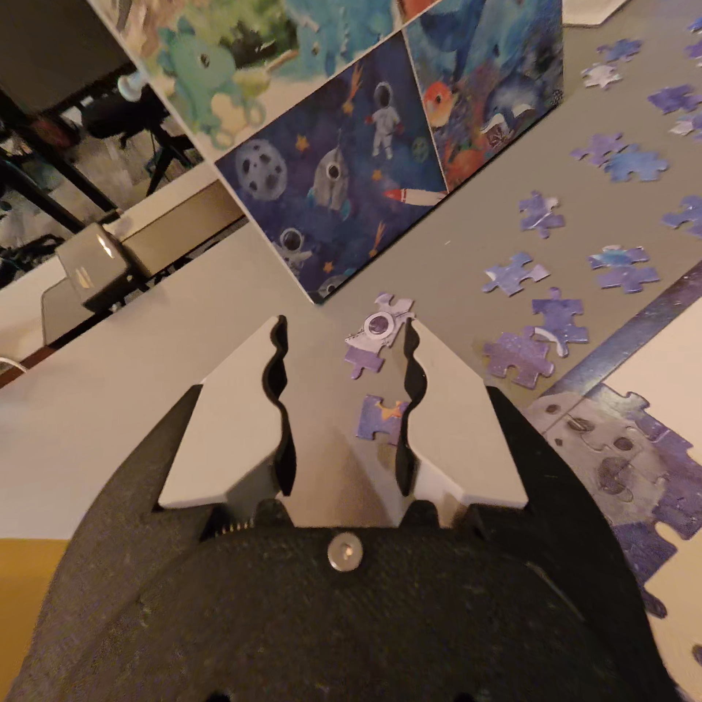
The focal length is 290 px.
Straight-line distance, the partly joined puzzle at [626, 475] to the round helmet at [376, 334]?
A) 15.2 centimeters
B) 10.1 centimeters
A) 15.2 centimeters

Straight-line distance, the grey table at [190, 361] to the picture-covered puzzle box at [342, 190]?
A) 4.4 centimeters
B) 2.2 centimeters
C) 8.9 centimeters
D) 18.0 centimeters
D) 18.0 centimeters

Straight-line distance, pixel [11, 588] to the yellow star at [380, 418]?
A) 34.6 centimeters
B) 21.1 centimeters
B) 21.1 centimeters

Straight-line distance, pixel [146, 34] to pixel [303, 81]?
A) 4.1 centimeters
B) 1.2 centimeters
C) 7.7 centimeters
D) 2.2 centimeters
C) 7.7 centimeters

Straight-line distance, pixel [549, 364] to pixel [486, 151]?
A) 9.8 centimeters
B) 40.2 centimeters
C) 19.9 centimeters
C) 19.9 centimeters

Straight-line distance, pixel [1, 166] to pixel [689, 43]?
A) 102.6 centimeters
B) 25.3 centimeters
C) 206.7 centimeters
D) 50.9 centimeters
C) 206.7 centimeters

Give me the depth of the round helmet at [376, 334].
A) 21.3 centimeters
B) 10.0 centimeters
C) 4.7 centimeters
A) 21.3 centimeters

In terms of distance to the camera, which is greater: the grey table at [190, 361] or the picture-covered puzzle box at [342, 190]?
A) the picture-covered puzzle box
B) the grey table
B) the grey table

